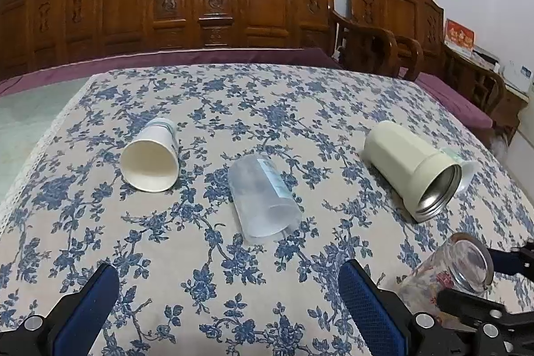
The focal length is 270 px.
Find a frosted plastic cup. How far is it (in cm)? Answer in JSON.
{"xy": [261, 196], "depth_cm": 24.8}
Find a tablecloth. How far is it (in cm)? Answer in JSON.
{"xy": [230, 98], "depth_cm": 50.9}
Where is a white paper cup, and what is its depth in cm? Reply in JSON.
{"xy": [152, 163], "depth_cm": 30.1}
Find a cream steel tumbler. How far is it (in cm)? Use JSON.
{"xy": [413, 169], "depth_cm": 26.8}
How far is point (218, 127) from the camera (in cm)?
42.7
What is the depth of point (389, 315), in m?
0.072
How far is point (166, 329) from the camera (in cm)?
20.3
